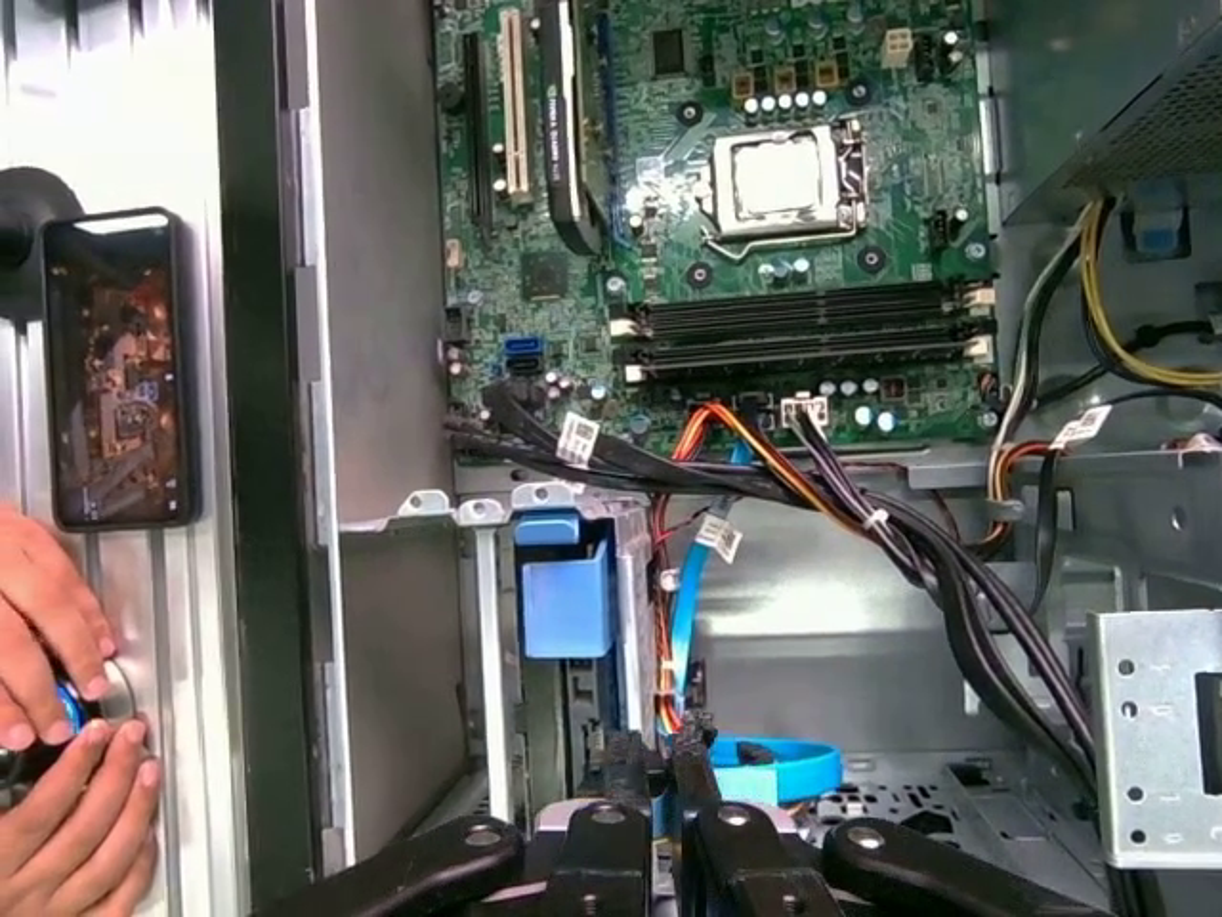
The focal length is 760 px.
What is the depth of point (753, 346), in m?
0.324
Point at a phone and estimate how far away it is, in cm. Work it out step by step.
Location: (125, 467)
Edge pixels: (109, 215), (127, 527)
Span in the image = √((127 − 109)² + (527 − 215)²) = 313 px
Physical span ≈ 16.4 cm
Depth = focal length × physical span / span in the image = 760 × 16.4 / 313 = 39.8 cm
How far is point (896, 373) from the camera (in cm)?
32.4
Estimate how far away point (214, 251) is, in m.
0.397
